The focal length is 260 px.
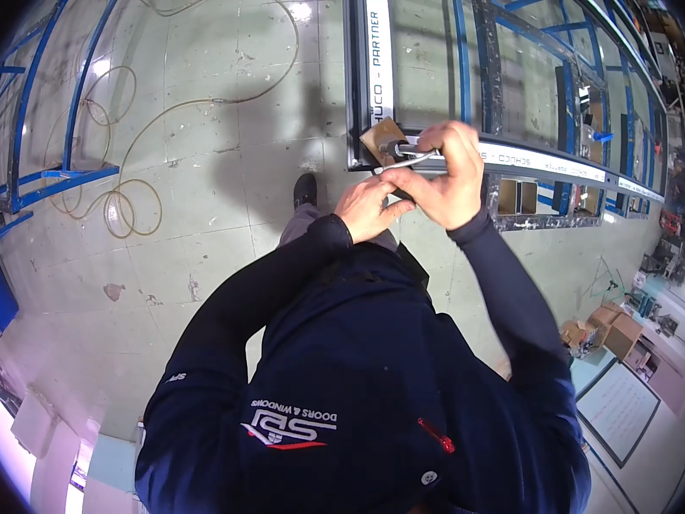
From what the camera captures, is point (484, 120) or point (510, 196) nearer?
point (484, 120)

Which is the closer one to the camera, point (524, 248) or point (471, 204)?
point (471, 204)

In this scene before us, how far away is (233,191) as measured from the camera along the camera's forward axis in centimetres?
118.8

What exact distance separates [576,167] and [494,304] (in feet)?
2.13

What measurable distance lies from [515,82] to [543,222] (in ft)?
4.38

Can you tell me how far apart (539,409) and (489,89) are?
642 mm

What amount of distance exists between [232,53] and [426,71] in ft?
3.33

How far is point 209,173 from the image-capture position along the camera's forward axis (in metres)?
1.12

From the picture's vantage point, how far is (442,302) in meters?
1.74

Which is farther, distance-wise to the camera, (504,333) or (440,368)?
(504,333)

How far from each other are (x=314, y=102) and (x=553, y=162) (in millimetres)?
1047

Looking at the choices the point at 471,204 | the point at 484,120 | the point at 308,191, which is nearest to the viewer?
the point at 471,204

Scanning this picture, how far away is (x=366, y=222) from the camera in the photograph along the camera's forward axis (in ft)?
1.29

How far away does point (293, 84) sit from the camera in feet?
3.49

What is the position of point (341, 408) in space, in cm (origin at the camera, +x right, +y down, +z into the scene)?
(-0.1, 11.1, 17.1)

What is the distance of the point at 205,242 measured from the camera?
126.4 cm

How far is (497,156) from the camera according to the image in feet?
1.50

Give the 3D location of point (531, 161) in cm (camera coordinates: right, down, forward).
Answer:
(44.8, -23.0, 47.8)

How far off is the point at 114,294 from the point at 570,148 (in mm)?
2401

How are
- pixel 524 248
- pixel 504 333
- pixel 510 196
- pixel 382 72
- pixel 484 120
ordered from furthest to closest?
1. pixel 524 248
2. pixel 510 196
3. pixel 484 120
4. pixel 382 72
5. pixel 504 333

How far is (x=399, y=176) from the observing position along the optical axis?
0.805 ft

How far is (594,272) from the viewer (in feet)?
7.41

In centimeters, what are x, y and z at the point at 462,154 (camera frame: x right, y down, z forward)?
(11.5, -9.9, 22.1)
